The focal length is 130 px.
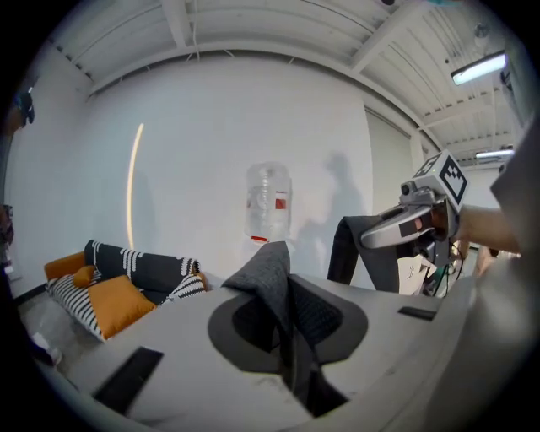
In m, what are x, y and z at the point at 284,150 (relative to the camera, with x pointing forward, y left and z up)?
(0.968, -0.057, 0.498)

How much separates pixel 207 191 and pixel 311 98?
1316 mm

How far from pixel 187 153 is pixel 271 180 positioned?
2.414ft

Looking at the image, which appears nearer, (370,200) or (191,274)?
(191,274)

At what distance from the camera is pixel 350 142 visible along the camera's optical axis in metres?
1.101

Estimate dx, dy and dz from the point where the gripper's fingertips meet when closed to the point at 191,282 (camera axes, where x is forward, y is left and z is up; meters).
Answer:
(0.583, 0.587, -0.417)

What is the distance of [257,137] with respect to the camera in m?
0.920

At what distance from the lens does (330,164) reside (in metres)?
1.056

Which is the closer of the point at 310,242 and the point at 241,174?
the point at 241,174

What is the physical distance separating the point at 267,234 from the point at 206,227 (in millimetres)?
505

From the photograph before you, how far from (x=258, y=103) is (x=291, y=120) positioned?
327 mm

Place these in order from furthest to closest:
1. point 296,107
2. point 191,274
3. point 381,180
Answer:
point 381,180, point 296,107, point 191,274

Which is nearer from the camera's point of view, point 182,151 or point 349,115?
point 182,151

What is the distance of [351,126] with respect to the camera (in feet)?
3.613

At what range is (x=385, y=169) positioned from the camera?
1.364m

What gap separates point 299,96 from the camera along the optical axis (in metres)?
0.967

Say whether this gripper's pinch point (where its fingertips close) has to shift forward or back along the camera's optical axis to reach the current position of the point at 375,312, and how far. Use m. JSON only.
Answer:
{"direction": "back", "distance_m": 0.068}

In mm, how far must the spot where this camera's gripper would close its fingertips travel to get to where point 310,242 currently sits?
1001

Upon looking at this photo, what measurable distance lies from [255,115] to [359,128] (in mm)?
1140

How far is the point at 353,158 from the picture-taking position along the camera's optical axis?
3.656 feet

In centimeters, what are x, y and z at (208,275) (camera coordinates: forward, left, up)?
(89.2, 55.5, -51.3)

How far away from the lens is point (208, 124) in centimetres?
83.6

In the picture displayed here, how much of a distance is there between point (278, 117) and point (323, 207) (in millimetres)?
867

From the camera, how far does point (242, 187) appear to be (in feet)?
3.011

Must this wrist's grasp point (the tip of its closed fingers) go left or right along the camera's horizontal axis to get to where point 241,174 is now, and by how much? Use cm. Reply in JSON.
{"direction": "left", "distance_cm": 27.6}

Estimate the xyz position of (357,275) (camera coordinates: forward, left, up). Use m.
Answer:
(1.081, -0.800, -0.639)

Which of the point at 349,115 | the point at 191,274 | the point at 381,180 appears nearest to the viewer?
the point at 191,274
